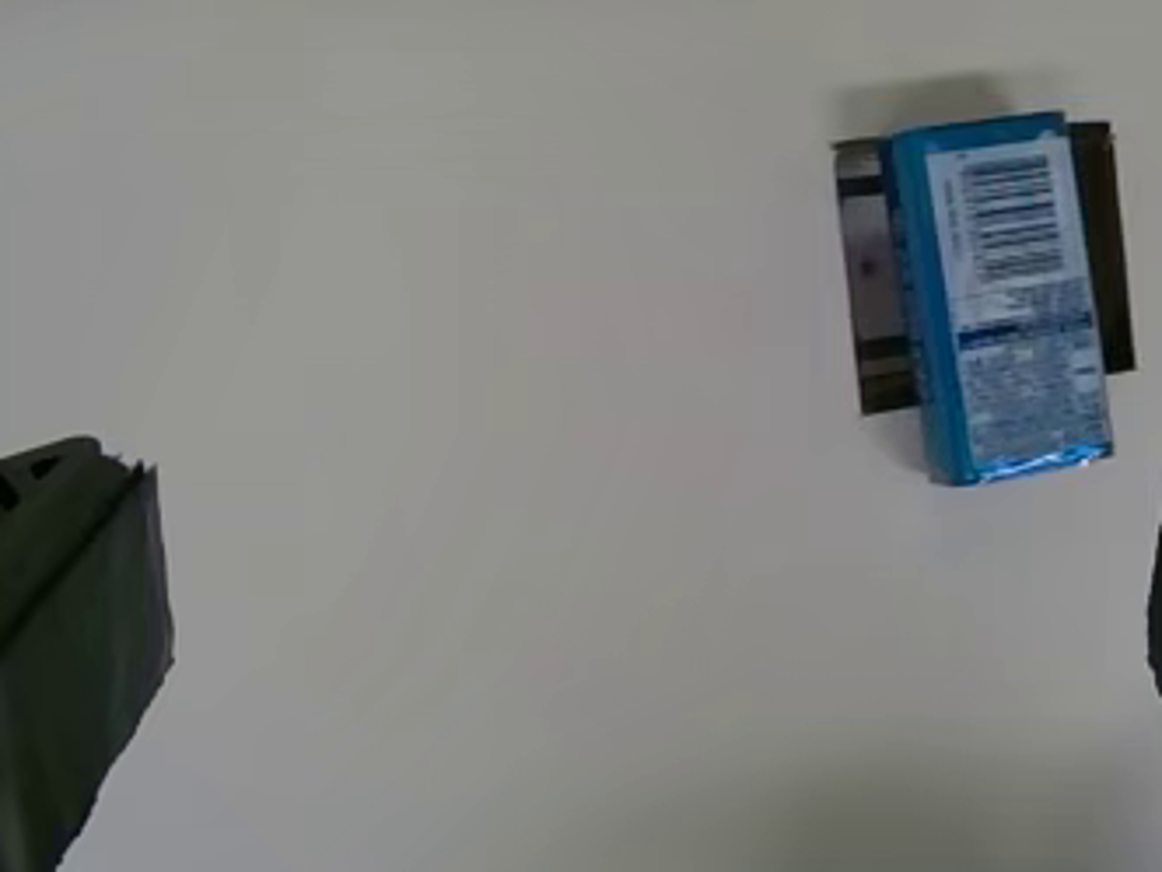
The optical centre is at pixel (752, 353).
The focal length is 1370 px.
<question>Along the camera axes (x forward, y right, z down), how far is the barcode from the camera in each direction? Give signed values in meters.</question>
<answer>(0.291, 0.055, -0.027)</answer>
